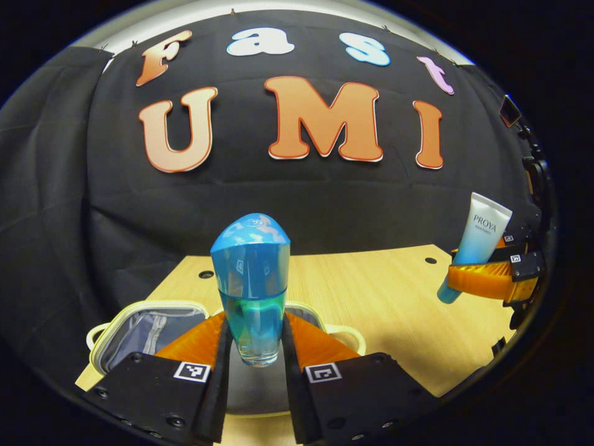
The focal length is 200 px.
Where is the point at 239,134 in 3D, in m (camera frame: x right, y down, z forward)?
(-0.170, -0.326, 0.557)

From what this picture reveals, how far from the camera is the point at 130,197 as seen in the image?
1.907 ft

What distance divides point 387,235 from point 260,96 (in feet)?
2.506

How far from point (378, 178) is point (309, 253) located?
42.4cm

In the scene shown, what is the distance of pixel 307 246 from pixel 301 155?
385 millimetres

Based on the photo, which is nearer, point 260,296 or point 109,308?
point 260,296

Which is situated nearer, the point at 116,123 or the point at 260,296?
the point at 260,296

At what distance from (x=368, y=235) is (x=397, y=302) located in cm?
34.7

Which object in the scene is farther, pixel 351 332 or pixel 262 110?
pixel 262 110

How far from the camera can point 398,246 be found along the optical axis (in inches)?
32.37

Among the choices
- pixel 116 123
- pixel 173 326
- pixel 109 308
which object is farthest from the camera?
pixel 109 308

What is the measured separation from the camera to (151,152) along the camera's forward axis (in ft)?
1.736

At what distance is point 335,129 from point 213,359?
2.260ft

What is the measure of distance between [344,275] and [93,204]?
1.148m

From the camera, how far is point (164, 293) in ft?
1.594

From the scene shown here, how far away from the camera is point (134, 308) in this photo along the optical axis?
31.3cm

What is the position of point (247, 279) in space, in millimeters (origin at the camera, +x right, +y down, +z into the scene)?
(-21, 28, 81)

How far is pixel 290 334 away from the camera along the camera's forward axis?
0.100 metres

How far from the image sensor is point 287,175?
63.7cm

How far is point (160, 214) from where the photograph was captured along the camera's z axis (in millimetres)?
633

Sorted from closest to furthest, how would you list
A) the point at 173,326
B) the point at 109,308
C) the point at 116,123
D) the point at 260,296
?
the point at 260,296, the point at 173,326, the point at 116,123, the point at 109,308

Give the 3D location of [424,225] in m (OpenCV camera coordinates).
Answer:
(0.598, 0.008, 0.784)

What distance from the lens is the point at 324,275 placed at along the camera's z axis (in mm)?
663
